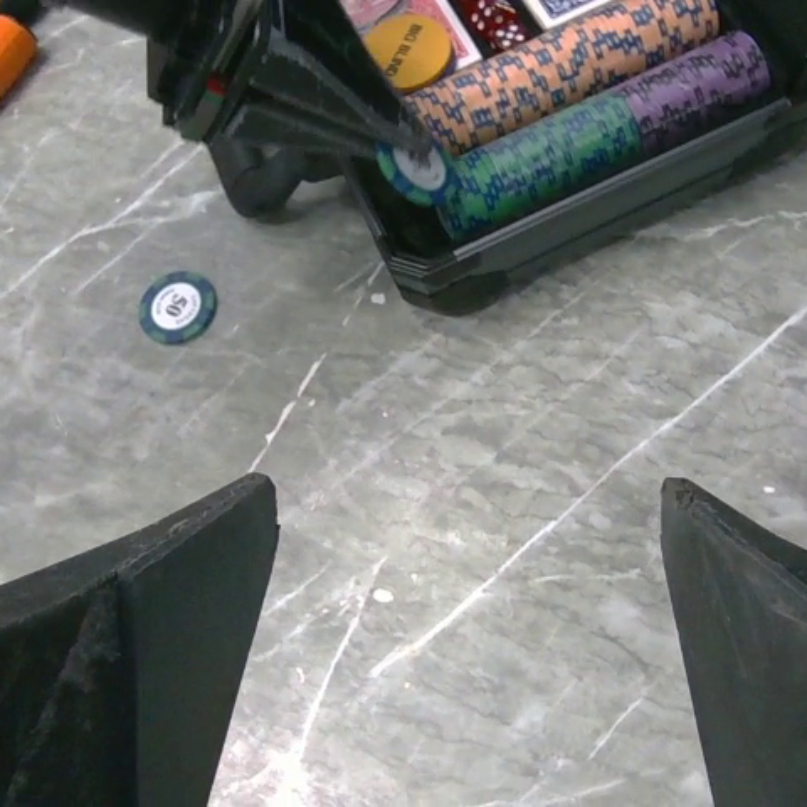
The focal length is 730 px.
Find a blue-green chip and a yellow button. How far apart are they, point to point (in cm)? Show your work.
Blue-green chip: pixel (179, 301), depth ~ 36.8 cm
Yellow button: pixel (407, 42), depth ~ 36.8 cm
Offset across the image ~ 17.5 cm
Depth offset = 36.8 - 36.8 = 0.0 cm
Total distance = sqrt(offset across the image**2 + depth offset**2) = sqrt(17.5**2 + 0.0**2) = 17.5 cm
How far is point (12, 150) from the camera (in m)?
0.42
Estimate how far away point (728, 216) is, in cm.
35.7
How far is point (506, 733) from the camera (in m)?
0.29
